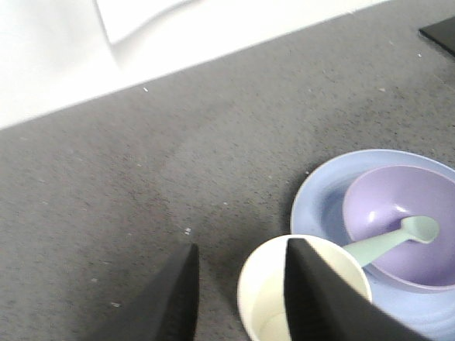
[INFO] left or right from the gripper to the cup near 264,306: right
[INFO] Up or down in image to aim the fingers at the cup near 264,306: down
